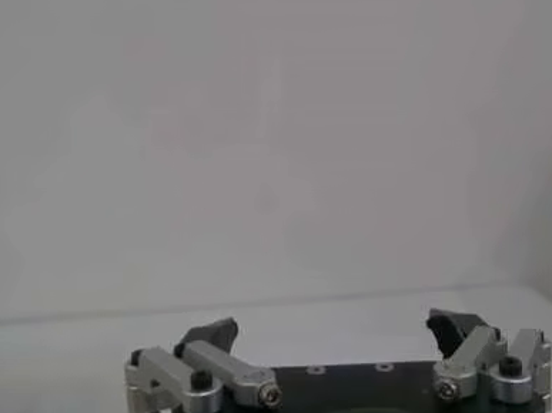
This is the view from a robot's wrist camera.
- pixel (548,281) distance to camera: 0.594 m.
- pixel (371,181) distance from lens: 0.581 m.
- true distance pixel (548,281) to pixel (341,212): 0.292 m.
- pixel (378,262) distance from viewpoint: 0.603 m.
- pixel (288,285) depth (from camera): 0.616 m.
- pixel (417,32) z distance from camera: 0.540 m.
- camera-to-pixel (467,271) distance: 0.599 m.
